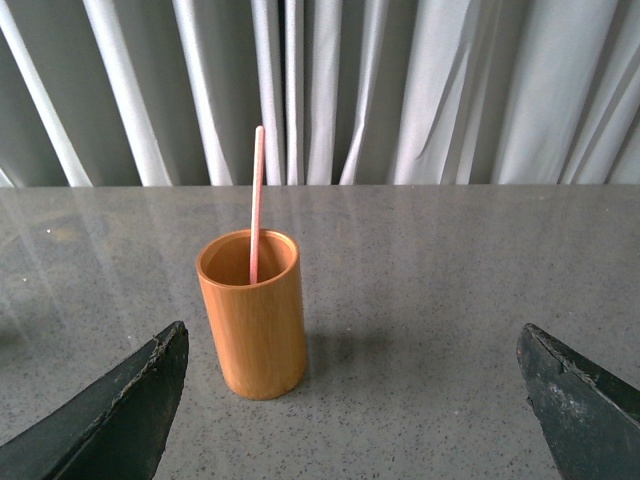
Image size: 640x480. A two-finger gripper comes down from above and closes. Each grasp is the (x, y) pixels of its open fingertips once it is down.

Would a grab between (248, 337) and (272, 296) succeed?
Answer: No

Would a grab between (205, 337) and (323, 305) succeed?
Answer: No

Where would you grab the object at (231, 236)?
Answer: [[196, 298], [306, 274]]

